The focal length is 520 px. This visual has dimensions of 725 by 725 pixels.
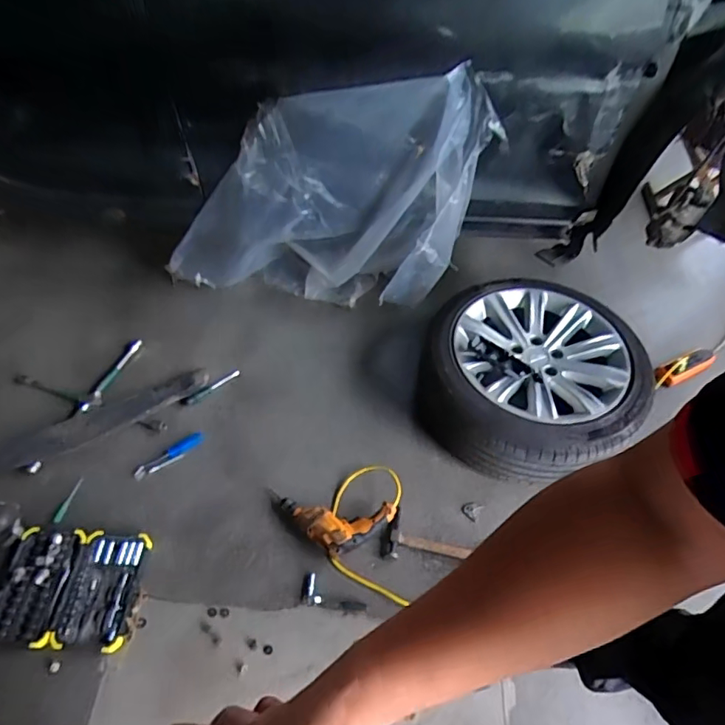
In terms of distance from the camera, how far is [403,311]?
1.713 meters

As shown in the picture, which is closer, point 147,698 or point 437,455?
point 147,698

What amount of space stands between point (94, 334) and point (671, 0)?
1.847 m

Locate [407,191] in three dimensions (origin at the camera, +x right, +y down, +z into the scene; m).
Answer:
(0.124, -0.473, 1.433)

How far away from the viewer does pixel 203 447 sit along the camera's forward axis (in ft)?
4.903

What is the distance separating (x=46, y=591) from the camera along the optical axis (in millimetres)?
1221

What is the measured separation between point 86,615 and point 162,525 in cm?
24.5

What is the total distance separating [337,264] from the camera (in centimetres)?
164.4

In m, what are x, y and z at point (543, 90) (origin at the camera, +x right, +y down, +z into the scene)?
(0.452, -0.678, 1.290)

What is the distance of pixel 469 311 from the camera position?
1503 millimetres

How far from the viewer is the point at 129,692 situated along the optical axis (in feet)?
3.620

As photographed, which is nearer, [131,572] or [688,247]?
[131,572]

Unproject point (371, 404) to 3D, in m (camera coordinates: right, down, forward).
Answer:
(0.030, 0.137, 1.673)

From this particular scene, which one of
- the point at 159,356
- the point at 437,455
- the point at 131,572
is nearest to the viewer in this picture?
the point at 131,572

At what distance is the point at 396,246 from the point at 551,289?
0.494 meters

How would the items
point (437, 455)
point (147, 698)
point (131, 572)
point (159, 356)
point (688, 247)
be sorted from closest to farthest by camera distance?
point (147, 698) < point (131, 572) < point (437, 455) < point (159, 356) < point (688, 247)

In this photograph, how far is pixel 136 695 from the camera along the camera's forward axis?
1.099 meters

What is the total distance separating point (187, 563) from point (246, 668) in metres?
0.280

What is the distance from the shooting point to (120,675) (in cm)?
112.1

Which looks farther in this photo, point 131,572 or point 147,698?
point 131,572

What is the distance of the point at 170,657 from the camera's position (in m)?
1.139

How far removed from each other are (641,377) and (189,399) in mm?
1280

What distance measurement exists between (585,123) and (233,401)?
48.05 inches
